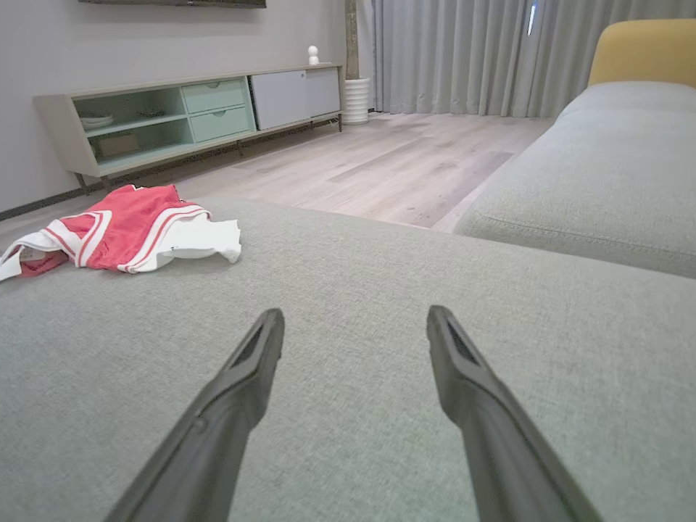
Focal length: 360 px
what depth is the surface at column 533, row 138 at
No need to be exact. Spell it out.
Two hundred forty-six centimetres

Give me the range from the camera to the surface at column 523, row 47. No need to be exact. Spell it out.
Three hundred five centimetres

In terms of distance to the camera, which is greater: the surface at column 481, row 395 or the surface at column 188, row 57?
The surface at column 188, row 57

Camera distance of the surface at column 262, row 142? No need to be exact. Spell it out.
Two hundred eighty-eight centimetres

